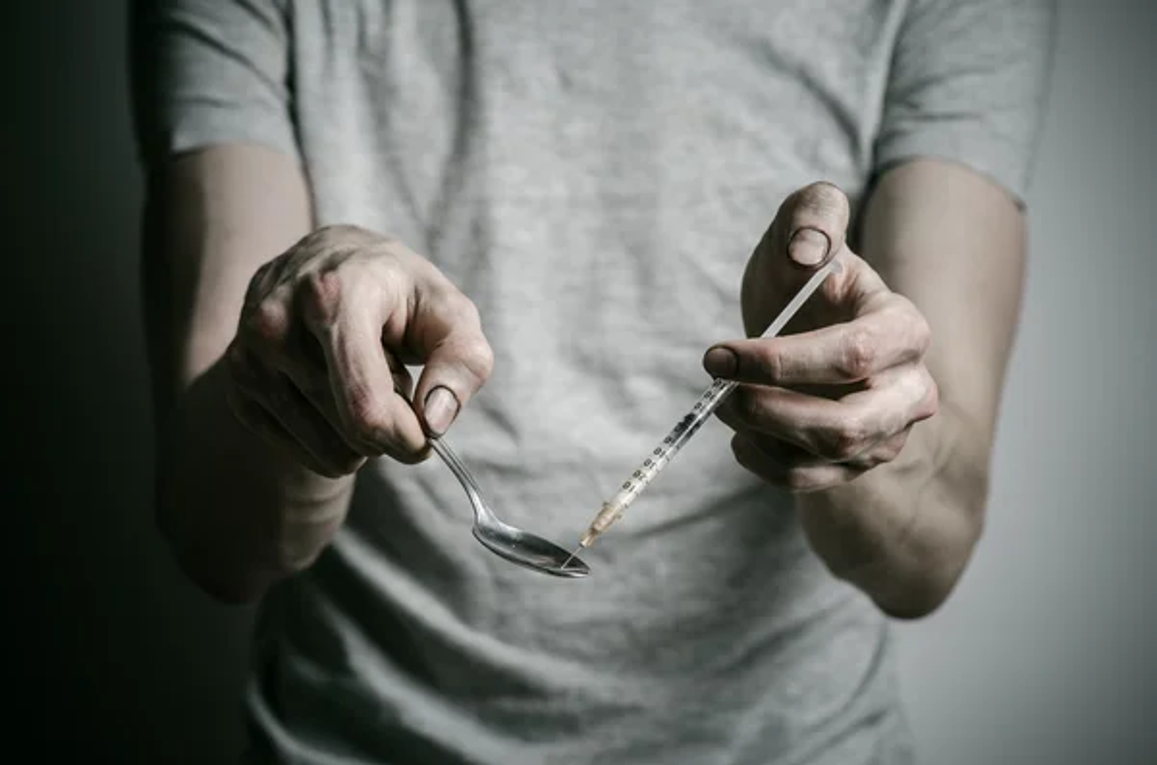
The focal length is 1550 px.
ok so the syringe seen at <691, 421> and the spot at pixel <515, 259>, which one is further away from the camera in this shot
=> spot at pixel <515, 259>
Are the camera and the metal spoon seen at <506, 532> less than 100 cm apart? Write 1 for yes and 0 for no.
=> 1
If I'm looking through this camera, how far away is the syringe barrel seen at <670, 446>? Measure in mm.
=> 592
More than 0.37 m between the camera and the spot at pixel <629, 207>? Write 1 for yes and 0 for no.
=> 1
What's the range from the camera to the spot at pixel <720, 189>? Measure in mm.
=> 746
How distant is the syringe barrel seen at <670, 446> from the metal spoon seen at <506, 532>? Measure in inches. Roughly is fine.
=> 3
